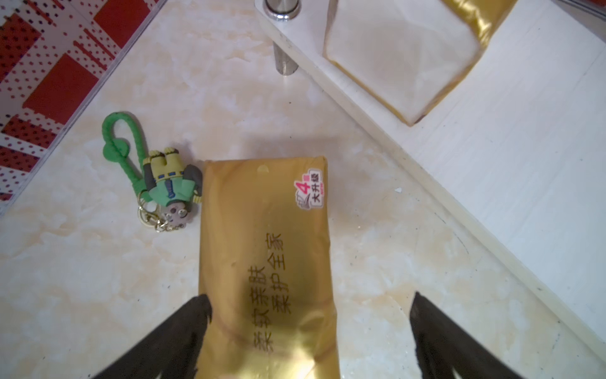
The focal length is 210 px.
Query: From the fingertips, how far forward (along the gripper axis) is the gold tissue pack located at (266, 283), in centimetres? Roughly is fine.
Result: About 2 centimetres along the axis.
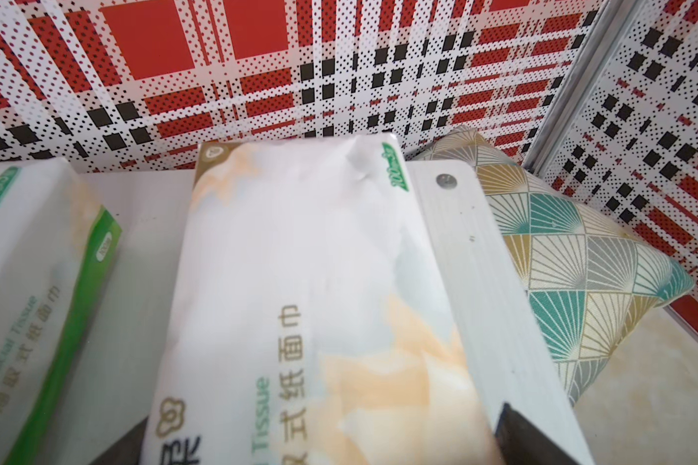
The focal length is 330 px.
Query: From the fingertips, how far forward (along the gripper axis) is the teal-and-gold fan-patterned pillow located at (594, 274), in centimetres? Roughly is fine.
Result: About 26 centimetres along the axis.
